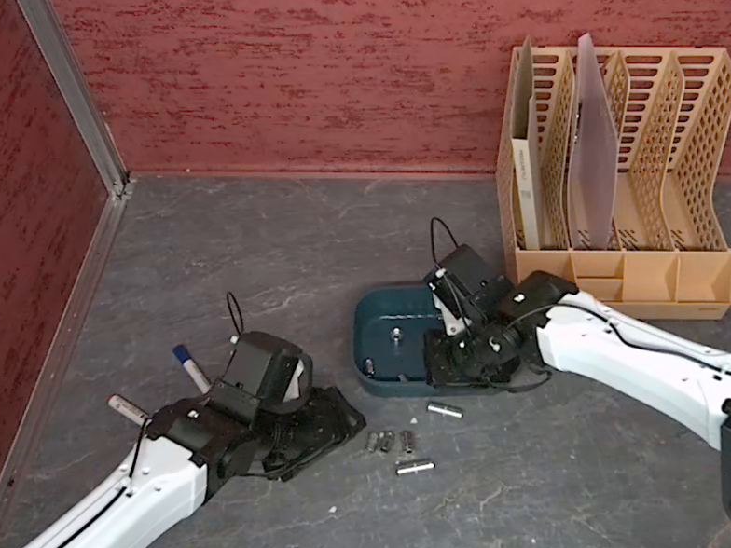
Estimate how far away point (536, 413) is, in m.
0.947
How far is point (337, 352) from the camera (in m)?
1.007
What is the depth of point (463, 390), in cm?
77.1
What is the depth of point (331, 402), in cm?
76.5
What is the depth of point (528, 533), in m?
0.846
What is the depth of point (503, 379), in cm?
79.3
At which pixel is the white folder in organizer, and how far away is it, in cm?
(522, 162), 88.5 cm
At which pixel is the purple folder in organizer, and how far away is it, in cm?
(591, 228), 115.3 cm
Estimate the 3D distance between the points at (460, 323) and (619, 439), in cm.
36.6
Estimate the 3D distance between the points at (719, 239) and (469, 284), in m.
0.556
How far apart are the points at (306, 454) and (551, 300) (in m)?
0.319
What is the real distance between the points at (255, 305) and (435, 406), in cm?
33.3
